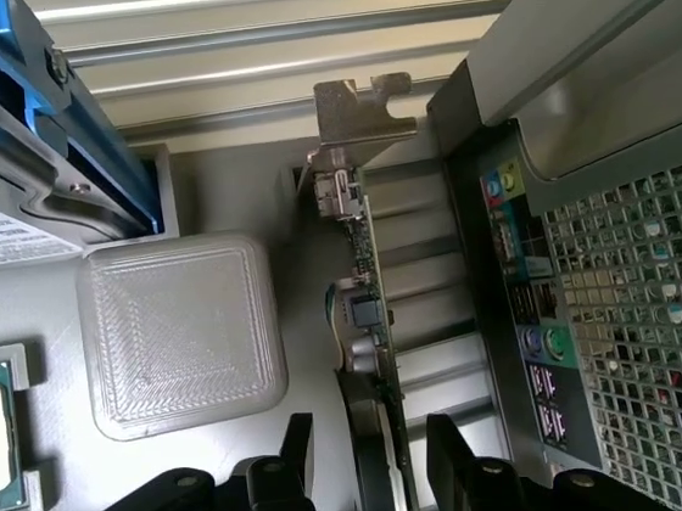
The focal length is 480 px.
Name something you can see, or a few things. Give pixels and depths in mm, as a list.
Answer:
- gpu (372,298): 135 mm
- blue-framed drive (20,184): 102 mm

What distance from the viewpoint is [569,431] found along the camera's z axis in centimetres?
18.9

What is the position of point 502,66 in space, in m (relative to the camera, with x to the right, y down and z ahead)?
(0.053, -0.063, 0.158)

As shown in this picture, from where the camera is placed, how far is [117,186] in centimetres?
13.6

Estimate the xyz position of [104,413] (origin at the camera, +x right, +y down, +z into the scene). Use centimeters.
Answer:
(-3.4, 2.3, 6.9)

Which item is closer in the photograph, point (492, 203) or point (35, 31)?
point (35, 31)

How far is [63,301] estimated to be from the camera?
0.643 ft

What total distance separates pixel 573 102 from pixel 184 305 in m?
0.14

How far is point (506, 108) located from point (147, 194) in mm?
129

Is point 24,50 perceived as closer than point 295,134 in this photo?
Yes

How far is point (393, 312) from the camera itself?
8.77 inches

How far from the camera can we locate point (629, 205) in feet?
0.45

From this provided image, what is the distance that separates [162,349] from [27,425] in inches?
6.42

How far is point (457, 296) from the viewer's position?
0.742 ft

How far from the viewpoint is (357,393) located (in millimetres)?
136

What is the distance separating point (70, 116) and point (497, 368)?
18.7cm

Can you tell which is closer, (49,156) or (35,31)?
(35,31)

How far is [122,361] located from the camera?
0.07m
